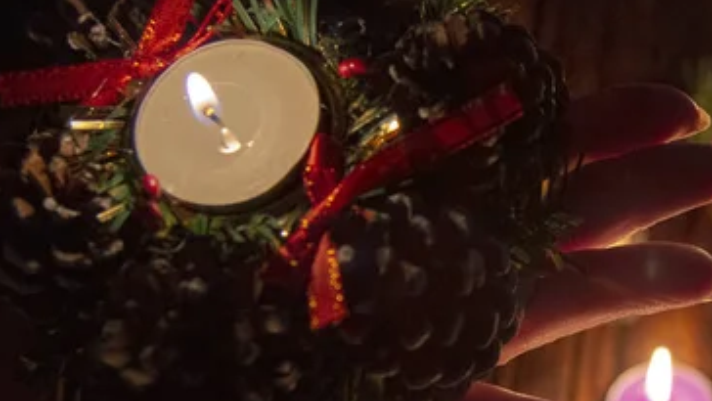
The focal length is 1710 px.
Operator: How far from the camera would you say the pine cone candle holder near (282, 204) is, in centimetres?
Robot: approximately 37.8cm
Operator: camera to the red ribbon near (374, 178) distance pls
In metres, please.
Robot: approximately 0.368m
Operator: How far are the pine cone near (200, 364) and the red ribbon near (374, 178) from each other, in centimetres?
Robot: approximately 5.5cm
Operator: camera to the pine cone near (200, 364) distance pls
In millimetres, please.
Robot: approximately 350mm
